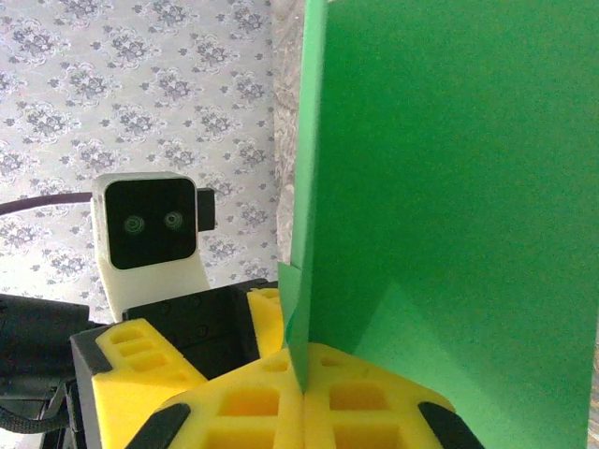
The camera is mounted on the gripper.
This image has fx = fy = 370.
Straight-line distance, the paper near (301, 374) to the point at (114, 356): 7 cm.
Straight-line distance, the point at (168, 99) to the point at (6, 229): 32 cm.
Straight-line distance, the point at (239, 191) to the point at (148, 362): 58 cm.
